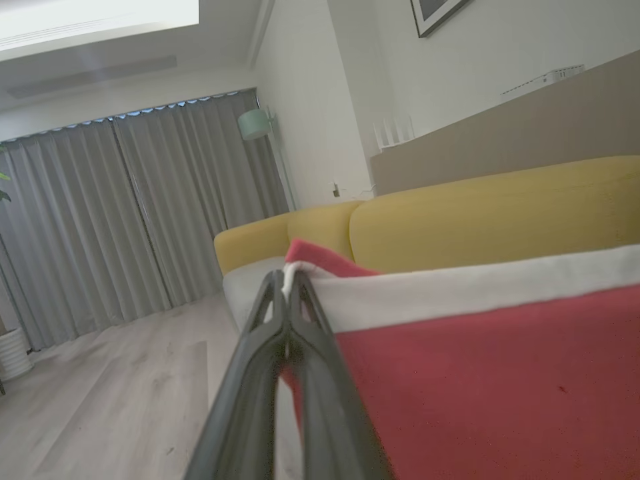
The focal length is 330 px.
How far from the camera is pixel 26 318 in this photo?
9.299 feet

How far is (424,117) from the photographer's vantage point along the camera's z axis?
1.740 meters

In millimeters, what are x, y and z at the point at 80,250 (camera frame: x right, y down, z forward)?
(-2395, 98, 2998)

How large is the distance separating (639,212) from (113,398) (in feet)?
6.960

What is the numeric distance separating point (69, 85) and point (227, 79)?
1.498 metres

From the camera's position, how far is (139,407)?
143.5 centimetres

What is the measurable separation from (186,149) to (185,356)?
2250 mm

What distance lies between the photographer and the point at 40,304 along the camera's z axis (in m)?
2.883

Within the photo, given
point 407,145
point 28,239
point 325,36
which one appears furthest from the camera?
point 28,239

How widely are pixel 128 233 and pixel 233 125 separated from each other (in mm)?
1589

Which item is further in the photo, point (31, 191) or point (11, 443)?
point (31, 191)

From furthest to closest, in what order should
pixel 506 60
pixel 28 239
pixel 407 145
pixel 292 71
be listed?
pixel 28 239 > pixel 292 71 > pixel 407 145 > pixel 506 60

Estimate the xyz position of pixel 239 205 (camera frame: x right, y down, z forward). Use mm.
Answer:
(-882, -385, 3532)

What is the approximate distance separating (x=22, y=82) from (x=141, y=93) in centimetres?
98.4

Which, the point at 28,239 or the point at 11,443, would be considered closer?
the point at 11,443

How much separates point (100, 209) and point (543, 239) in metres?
3.551

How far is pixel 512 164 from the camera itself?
1.095 meters

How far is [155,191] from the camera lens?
126.92 inches

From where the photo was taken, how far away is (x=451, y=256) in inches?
39.81

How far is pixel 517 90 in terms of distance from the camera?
105.8cm

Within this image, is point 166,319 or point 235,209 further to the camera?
point 235,209

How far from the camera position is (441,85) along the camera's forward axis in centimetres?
157.8

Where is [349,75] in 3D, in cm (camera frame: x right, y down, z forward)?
(15.6, -90.6, 184.6)
